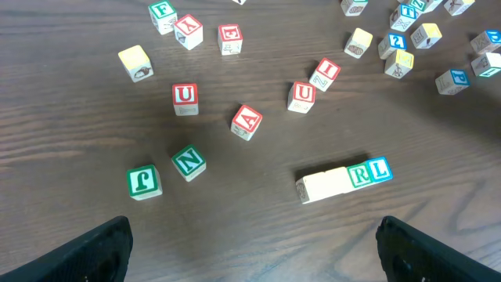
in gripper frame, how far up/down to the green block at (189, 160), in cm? down: 7.5
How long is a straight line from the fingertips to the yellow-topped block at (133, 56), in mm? 309
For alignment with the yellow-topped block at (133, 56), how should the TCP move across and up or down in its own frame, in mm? left: 152, up: 28
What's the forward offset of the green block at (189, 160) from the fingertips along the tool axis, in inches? 7.0
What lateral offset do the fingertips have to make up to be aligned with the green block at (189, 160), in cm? left: 7.1
